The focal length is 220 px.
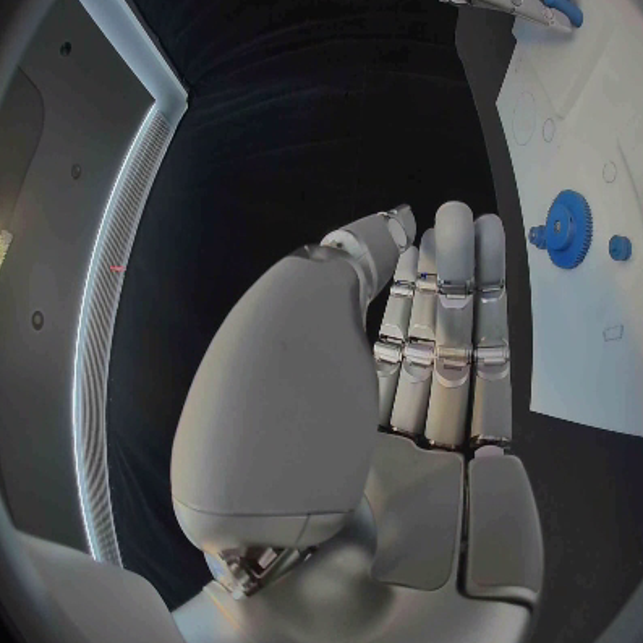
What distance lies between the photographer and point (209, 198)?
90.8 centimetres

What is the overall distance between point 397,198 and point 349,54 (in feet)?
2.26

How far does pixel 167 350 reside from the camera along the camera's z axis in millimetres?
935

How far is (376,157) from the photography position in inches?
25.49

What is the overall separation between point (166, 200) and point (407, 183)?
1.31 meters

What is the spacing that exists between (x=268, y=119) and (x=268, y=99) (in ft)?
0.40

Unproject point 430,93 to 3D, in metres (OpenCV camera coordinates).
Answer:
(0.396, -0.696, 0.585)

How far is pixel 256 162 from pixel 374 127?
0.50 metres

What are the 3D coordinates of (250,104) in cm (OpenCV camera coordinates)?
(-39.3, -87.4, 88.4)

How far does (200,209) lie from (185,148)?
50.8cm

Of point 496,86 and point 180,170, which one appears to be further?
point 180,170

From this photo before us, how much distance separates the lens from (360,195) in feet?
2.16

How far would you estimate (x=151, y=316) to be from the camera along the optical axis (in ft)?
3.30

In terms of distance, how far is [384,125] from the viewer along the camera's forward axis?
642mm

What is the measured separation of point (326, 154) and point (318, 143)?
0.06 m

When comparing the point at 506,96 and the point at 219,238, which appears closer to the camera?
the point at 506,96

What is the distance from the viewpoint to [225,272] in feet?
2.71

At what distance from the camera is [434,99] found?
1.900 ft

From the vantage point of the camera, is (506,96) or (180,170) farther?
(180,170)

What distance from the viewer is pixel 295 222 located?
73.1cm

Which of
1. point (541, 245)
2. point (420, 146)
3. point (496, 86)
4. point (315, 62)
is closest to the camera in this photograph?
point (541, 245)

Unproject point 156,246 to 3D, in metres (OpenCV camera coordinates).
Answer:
(-0.954, -0.318, 1.043)

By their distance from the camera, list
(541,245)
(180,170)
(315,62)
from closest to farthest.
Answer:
(541,245), (315,62), (180,170)
